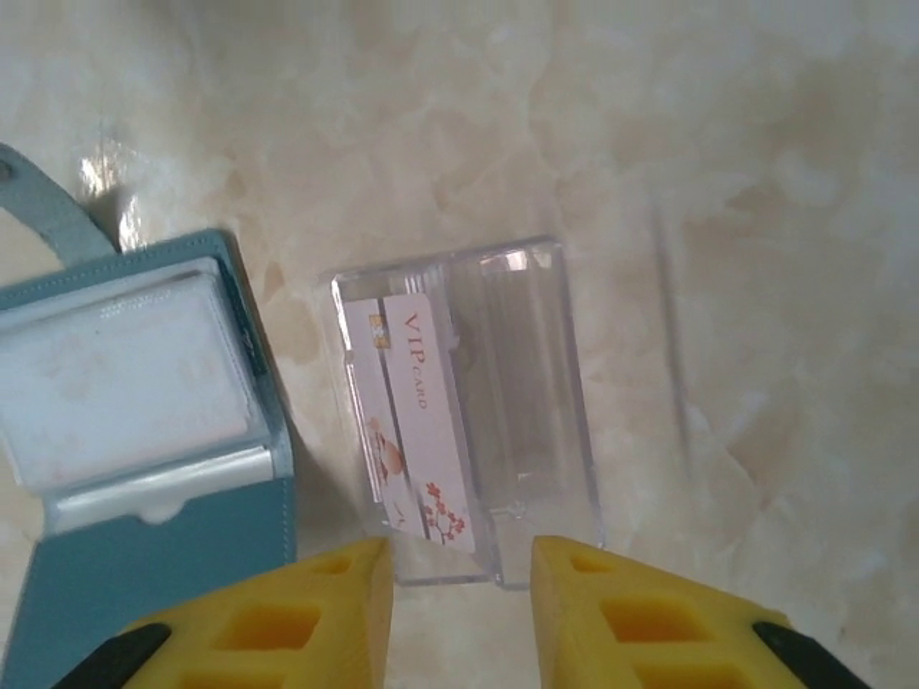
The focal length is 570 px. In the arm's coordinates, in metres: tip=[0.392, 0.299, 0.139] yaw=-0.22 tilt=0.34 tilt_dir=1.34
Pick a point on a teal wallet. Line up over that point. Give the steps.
Teal wallet: at (145, 422)
Where the gripper would land: (458, 406)
Gap right in the image: about -0.116 m
Gap up in the image: about -0.003 m
Image right, in the arm's axes = (cos(yaw), sin(yaw)) = (cos(-0.22), sin(-0.22)) = (0.976, -0.218)
Image up, in the arm's axes = (-sin(yaw), cos(yaw)) = (0.218, 0.976)
Move = gap right * image right + gap up * image up = -0.116 * (0.976, -0.218) + (-0.003) * (0.218, 0.976) = (-0.114, 0.022) m
Target = tip + move = (0.392, 0.299) + (-0.114, 0.022) = (0.278, 0.321) m
Length of the move = sqrt((-0.114)^2 + 0.022^2) = 0.116 m
Lined up before the move (within 0.02 m)? 0.116 >= 0.02, so no
